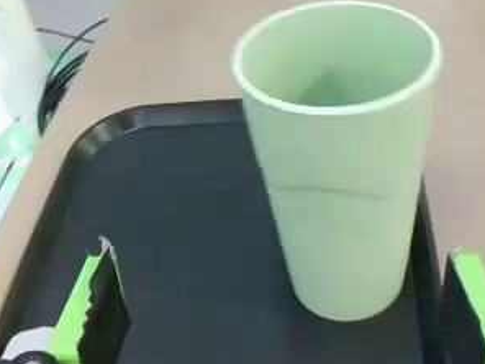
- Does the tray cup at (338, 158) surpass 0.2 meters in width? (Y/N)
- N
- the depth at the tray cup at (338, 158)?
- 0.228 meters
